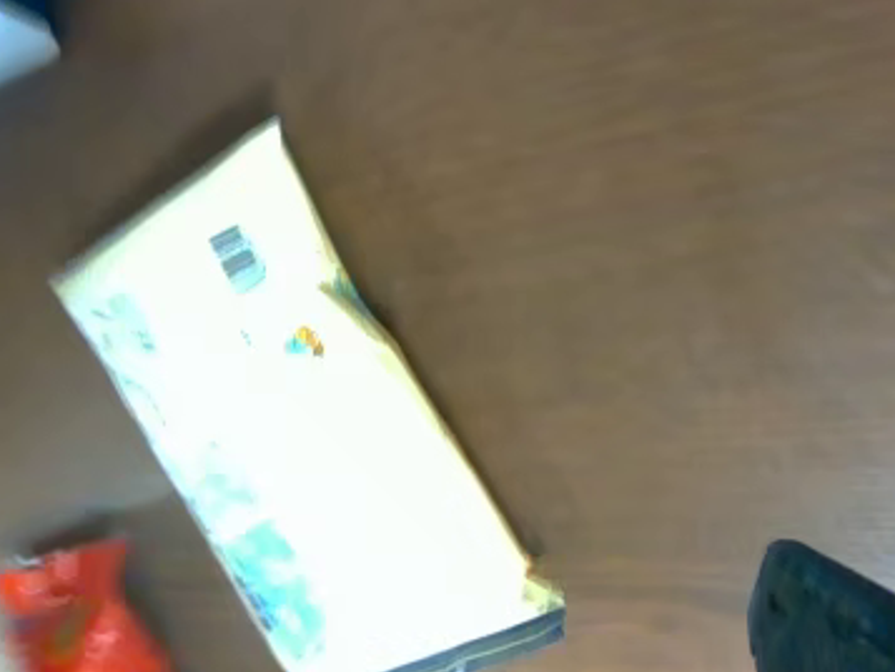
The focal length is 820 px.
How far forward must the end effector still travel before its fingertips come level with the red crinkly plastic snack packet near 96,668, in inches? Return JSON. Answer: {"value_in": 7.8}
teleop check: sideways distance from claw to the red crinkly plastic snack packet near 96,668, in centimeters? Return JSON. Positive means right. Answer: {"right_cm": -12.5}
